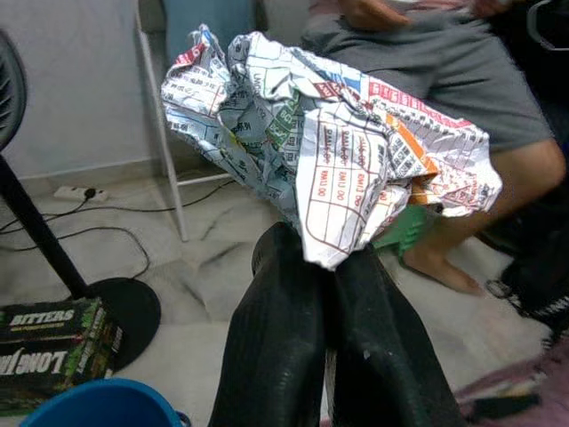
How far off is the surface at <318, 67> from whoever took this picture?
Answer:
86 millimeters or so.
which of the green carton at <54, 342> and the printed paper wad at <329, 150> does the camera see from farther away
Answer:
The green carton is deeper.
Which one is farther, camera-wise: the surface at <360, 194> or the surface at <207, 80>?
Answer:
It would be the surface at <207, 80>.
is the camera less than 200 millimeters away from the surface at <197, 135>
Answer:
Yep
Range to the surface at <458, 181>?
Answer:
102 millimeters, roughly.
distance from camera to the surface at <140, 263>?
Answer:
It's roughly 1048 millimeters from the lens.
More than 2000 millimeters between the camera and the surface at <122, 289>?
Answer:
Nope
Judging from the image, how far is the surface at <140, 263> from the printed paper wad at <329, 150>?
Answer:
approx 1077 millimeters
